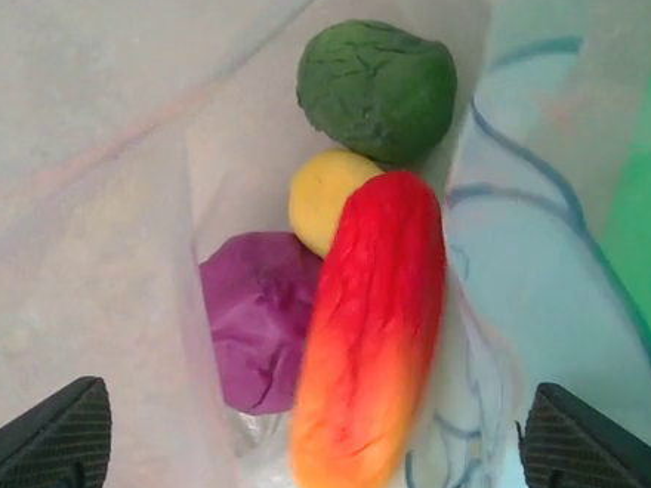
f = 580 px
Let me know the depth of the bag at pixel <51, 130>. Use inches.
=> About 15.2 in.
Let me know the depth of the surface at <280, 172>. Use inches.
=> About 12.0 in.
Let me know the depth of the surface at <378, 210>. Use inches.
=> About 8.1 in.
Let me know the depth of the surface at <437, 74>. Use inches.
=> About 9.2 in.
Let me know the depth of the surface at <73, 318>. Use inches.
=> About 14.2 in.
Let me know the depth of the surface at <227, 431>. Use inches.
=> About 12.1 in.
